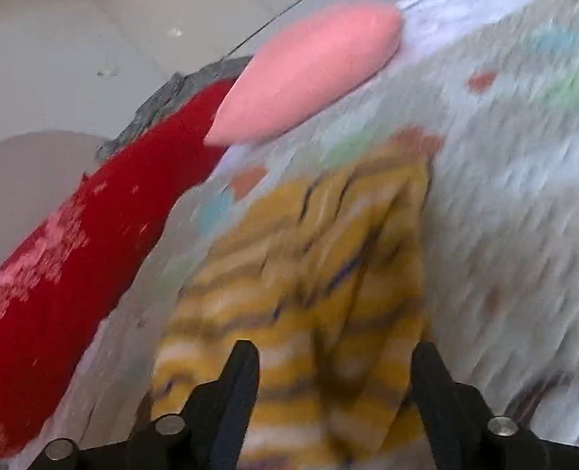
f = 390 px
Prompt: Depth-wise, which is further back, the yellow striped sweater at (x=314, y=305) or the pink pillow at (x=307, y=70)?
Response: the pink pillow

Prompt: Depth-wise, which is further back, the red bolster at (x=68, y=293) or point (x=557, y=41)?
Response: the red bolster at (x=68, y=293)

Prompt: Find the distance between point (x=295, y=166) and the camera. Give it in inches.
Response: 20 in

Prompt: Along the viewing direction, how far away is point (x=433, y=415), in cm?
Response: 8 cm

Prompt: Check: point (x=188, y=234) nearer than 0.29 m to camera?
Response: no

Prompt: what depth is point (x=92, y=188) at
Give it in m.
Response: 0.73 m

